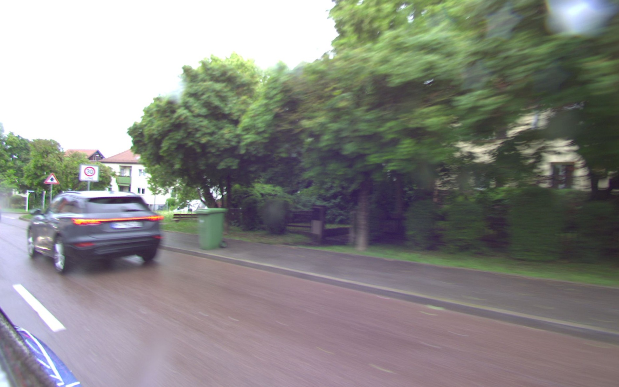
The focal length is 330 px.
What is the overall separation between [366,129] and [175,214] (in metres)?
4.35

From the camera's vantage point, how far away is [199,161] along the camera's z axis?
32.2ft

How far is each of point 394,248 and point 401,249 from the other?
0.29m

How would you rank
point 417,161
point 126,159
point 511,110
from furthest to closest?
point 126,159 → point 417,161 → point 511,110

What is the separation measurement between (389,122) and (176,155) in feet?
20.0

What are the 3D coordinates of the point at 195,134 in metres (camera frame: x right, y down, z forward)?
(-3.15, -1.59, 9.00)

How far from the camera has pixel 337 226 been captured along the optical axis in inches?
611

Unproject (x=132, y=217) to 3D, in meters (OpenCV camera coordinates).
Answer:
(-3.22, 0.43, 5.93)

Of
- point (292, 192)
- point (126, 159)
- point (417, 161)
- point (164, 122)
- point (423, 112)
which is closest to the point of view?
point (423, 112)

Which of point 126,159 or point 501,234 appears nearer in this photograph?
point 501,234

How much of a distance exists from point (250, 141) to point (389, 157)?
3442mm

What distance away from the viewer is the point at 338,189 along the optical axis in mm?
17359

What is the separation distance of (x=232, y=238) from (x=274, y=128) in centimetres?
453

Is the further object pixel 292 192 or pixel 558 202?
pixel 292 192

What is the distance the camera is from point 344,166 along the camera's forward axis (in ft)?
26.6

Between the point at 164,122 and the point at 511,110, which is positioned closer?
the point at 511,110

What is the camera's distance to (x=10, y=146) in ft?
169

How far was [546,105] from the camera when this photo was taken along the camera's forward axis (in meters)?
4.61

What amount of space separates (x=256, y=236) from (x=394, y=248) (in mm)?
5727

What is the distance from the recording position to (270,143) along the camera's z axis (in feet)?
29.4

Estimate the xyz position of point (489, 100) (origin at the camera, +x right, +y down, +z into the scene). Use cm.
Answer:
(278, -140, 508)

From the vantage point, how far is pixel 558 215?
24.3 ft

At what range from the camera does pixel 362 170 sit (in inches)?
324
